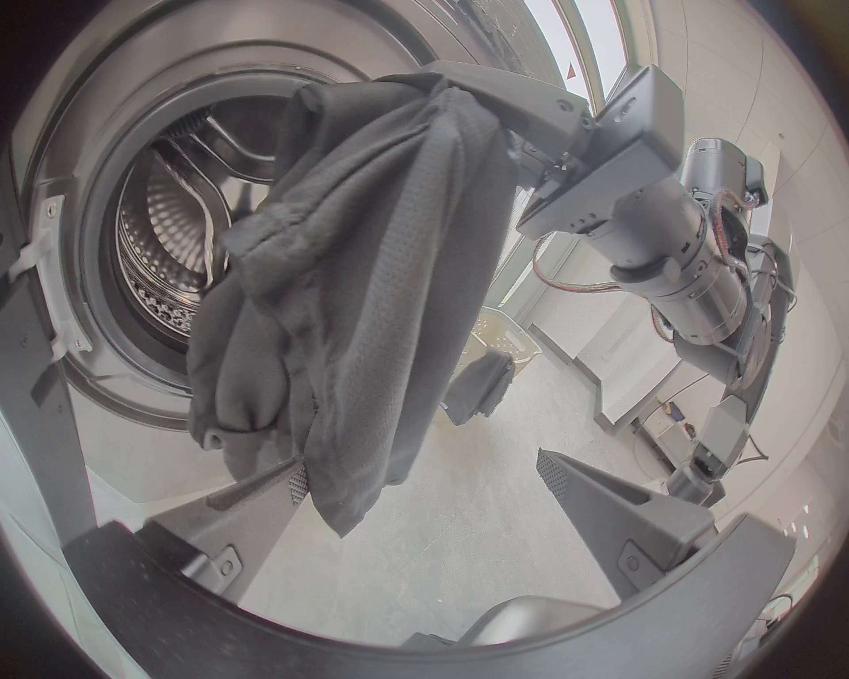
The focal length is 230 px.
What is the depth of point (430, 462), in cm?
64.4
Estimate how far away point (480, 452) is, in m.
0.766
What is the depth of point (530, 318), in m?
2.313
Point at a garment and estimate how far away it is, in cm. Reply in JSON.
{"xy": [482, 383], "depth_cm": 60.0}
